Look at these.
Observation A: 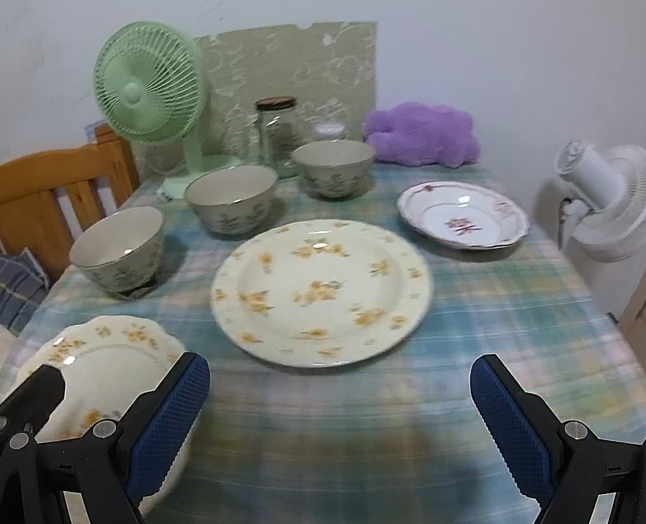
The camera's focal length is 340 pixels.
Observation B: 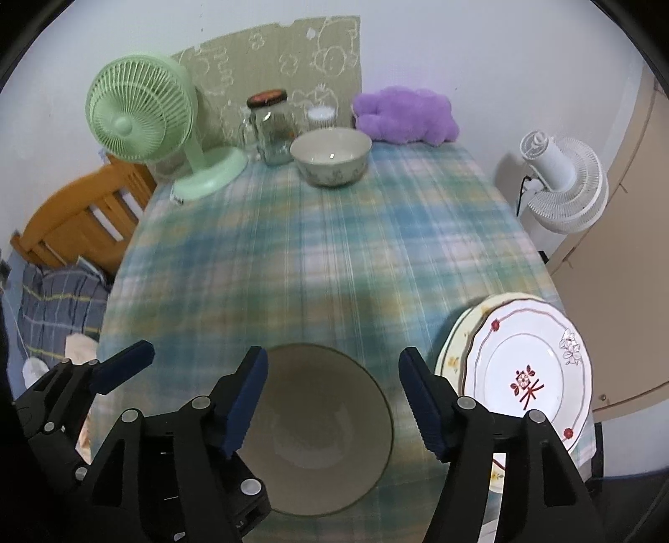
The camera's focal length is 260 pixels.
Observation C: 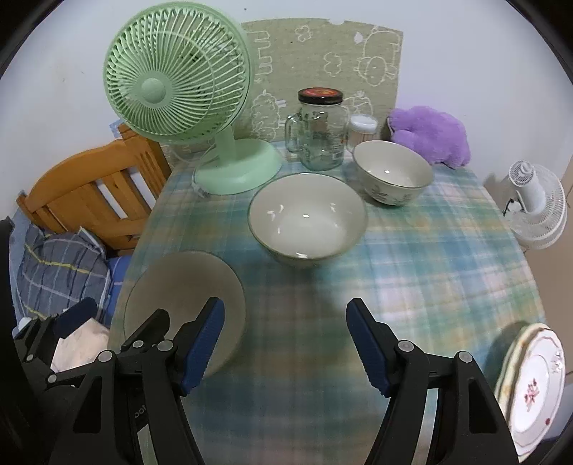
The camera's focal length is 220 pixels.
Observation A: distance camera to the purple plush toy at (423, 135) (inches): 22.8
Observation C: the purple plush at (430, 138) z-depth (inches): 13.4
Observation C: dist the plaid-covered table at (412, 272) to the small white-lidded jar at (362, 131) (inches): 10.6
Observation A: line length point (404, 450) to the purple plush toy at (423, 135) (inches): 21.0
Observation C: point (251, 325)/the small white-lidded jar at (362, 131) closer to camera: point (251, 325)
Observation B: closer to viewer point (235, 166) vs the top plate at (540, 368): top plate at (540, 368)
